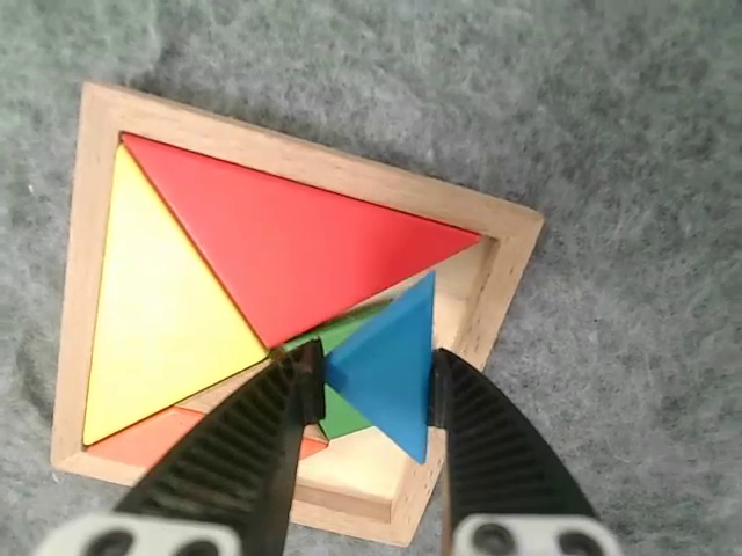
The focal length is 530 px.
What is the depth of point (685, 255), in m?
0.15
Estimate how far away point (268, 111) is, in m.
0.14
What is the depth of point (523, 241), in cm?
14.9
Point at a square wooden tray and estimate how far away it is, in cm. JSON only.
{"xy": [304, 152], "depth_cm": 14.0}
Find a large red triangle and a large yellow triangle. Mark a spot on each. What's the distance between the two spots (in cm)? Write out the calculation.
Large red triangle: at (290, 243), depth ~ 15.0 cm
Large yellow triangle: at (162, 313), depth ~ 15.7 cm
Difference across the image ~ 4.4 cm
Depth difference = 15.7 - 15.0 = 0.7 cm
Distance = sqrt(difference across the image**2 + depth difference**2) = sqrt(4.4**2 + 0.7**2) = 4.5 cm
